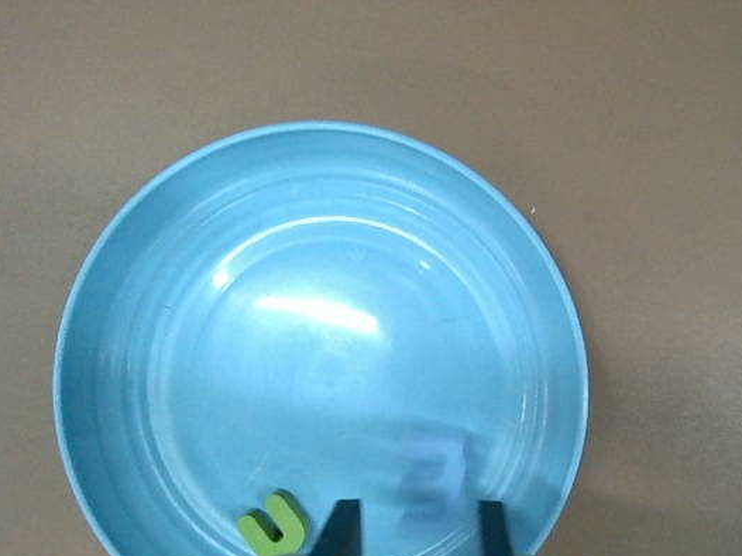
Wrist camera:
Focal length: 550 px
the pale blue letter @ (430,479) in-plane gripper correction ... Right by 0.2 centimetres, up by 0.3 centimetres
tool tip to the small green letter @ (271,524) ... 8.8 centimetres
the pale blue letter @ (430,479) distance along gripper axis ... 5.7 centimetres
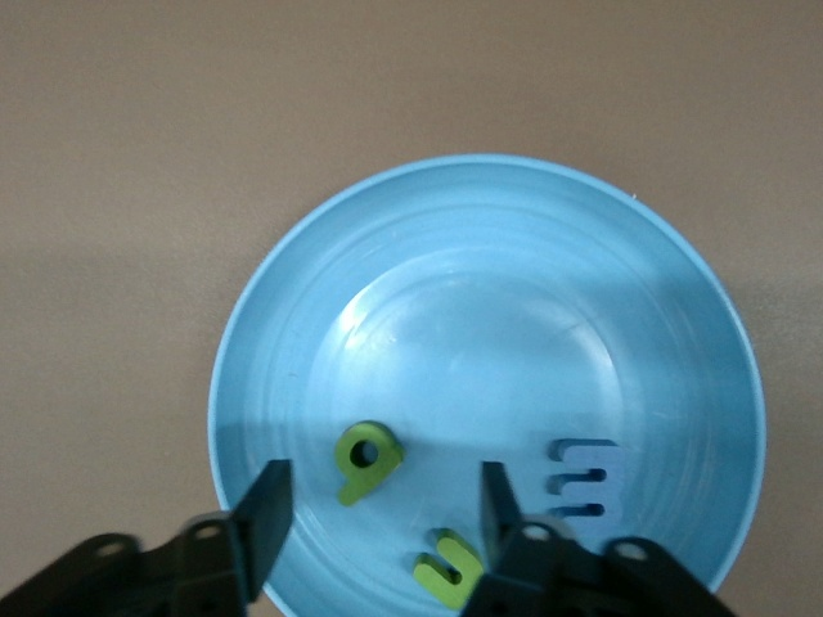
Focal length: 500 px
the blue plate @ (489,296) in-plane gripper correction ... Right by 3.9 centimetres, up by 6.6 centimetres
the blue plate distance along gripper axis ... 4.0 centimetres
